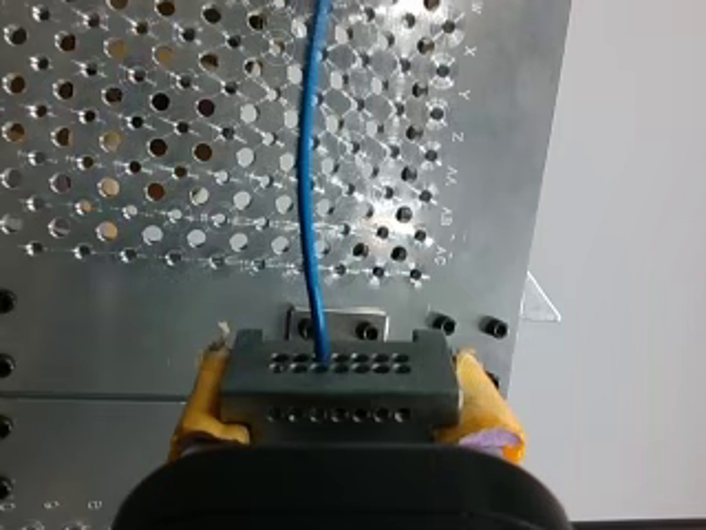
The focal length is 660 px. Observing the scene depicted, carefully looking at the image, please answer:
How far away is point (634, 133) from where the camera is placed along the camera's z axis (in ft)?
1.257

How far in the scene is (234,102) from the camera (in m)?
0.304

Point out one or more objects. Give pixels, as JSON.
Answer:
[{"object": "connector", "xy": [356, 369]}]

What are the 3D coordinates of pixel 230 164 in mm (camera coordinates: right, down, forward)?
(-57, -47, 308)

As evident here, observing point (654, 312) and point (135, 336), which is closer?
point (135, 336)

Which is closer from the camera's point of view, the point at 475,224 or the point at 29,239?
the point at 29,239

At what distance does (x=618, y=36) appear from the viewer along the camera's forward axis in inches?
14.53

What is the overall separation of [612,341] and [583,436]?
6.4cm

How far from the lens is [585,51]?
36.4 cm

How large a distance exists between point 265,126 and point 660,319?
26.9cm

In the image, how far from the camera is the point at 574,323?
39.6 centimetres

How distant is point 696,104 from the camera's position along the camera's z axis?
0.390 m

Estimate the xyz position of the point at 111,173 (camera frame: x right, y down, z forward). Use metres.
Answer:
(-0.108, -0.041, 0.297)

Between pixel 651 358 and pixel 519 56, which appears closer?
pixel 519 56

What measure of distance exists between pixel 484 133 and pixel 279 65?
107 millimetres

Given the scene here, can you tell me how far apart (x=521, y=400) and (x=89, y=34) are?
303 millimetres

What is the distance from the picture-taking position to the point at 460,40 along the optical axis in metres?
0.325

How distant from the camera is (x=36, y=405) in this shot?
306 millimetres
